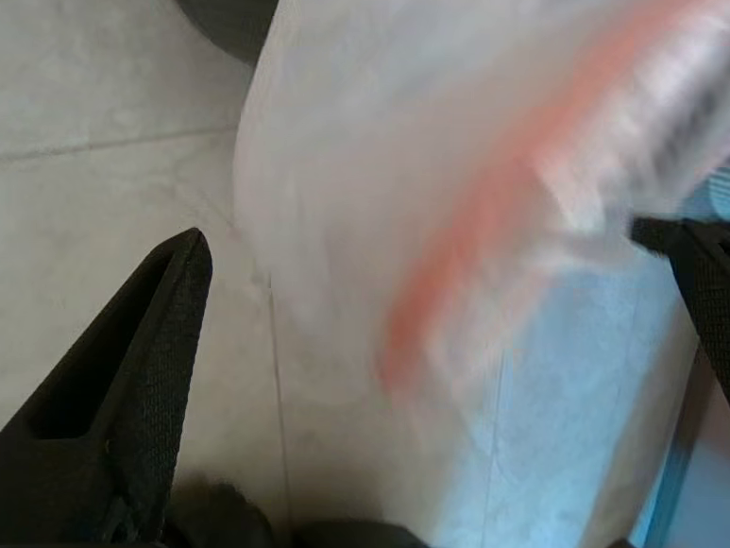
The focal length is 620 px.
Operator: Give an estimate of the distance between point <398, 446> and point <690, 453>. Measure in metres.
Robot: 0.735
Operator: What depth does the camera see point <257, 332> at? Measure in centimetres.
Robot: 49.6
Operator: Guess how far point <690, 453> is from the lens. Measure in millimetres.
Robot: 1104
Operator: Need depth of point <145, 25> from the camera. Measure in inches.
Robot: 14.7
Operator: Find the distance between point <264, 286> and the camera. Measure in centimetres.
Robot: 48.7
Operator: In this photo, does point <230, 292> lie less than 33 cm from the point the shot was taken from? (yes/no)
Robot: No
